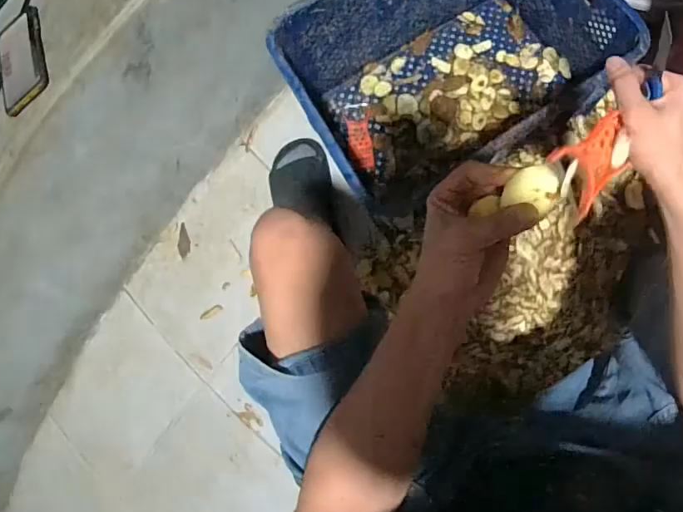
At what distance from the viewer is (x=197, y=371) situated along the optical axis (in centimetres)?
98.4

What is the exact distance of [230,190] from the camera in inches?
39.03

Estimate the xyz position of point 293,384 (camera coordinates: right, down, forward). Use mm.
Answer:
(-47, 113, 445)

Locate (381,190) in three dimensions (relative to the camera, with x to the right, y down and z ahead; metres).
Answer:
(0.076, -0.123, 0.955)

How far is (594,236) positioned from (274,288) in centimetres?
63.0

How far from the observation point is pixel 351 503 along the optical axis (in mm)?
382

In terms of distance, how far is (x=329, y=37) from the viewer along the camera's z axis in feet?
2.647

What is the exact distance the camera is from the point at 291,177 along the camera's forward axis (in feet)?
3.115

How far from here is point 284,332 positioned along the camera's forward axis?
45.0cm

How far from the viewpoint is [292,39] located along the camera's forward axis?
29.45 inches

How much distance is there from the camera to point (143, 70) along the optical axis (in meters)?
0.667

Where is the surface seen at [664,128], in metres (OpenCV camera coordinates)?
(0.244, -0.095, 0.323)

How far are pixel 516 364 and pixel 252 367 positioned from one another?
519 mm

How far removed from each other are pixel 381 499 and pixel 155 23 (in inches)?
24.30

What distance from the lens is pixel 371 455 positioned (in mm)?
389
